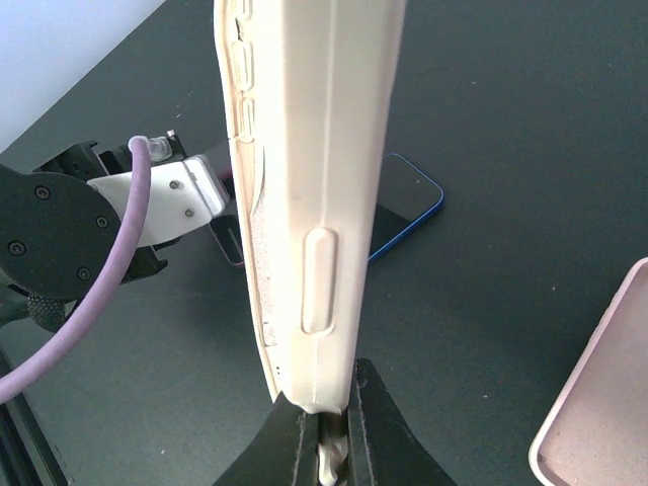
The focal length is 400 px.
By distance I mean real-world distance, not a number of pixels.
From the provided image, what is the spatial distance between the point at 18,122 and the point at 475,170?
0.686 metres

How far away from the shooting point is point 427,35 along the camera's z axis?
41.2cm

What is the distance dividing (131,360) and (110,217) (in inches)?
7.60

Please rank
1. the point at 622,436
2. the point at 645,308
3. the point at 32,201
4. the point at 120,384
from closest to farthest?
1. the point at 32,201
2. the point at 622,436
3. the point at 645,308
4. the point at 120,384

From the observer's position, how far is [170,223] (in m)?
0.246

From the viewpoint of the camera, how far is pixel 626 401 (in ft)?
0.700

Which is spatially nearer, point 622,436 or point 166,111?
point 622,436

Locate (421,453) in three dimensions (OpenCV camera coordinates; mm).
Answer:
(15, 31, 58)

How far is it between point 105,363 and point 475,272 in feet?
1.034

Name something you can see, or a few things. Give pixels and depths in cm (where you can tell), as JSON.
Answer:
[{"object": "cream phone case", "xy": [303, 182]}, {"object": "blue-rimmed phone", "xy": [405, 209], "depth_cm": 31.1}]

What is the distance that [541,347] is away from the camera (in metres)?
0.241

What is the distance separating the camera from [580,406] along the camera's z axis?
0.717 feet

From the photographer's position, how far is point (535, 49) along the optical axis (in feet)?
1.168

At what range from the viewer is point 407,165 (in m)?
0.334

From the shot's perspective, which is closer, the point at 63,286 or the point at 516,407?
the point at 63,286

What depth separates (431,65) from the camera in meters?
0.389

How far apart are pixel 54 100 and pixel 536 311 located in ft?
2.470

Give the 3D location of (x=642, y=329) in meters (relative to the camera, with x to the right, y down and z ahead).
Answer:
(0.187, 0.049, 0.227)
